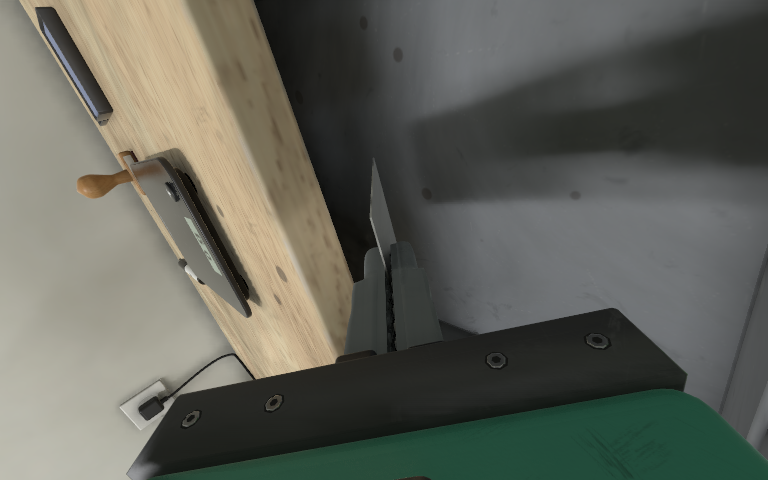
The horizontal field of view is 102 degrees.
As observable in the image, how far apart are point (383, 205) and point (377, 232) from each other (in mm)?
84

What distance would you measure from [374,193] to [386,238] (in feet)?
0.083

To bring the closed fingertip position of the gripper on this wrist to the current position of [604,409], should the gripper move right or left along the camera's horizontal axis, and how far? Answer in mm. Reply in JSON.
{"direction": "right", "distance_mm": 33}

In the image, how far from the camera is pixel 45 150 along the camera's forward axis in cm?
57.0

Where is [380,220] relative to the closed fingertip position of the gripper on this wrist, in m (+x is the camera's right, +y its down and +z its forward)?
(-0.006, -0.021, -0.003)

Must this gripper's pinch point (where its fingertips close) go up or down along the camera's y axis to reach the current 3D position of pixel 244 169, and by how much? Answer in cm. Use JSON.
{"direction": "up", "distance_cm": 5.2}

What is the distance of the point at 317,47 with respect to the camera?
0.313 metres

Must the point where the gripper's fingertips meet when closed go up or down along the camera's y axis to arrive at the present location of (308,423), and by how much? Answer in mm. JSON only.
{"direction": "down", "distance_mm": 27}

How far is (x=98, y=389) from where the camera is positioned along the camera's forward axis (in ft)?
2.200

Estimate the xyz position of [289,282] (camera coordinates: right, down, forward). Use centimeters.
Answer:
(-6.8, 3.0, 22.6)

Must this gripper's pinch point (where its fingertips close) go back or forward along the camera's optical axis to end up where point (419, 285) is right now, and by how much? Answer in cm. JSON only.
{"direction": "back", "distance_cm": 4.4}

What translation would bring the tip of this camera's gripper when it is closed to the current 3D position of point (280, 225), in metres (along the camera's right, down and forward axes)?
(-0.067, -0.020, 0.027)

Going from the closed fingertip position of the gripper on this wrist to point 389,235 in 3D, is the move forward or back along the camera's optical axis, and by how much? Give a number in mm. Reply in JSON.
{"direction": "forward", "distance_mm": 37}

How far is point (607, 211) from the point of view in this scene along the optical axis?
203mm

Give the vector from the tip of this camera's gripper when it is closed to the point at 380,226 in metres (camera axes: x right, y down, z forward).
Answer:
(-0.006, -0.017, -0.012)

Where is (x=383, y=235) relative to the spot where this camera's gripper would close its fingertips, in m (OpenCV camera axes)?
(-0.004, -0.013, -0.007)

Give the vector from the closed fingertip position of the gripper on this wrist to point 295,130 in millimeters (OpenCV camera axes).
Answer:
(-57, -77, 25)

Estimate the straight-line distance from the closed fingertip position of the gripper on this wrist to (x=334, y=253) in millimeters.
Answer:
69

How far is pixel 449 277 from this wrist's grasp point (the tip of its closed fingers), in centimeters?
18.8
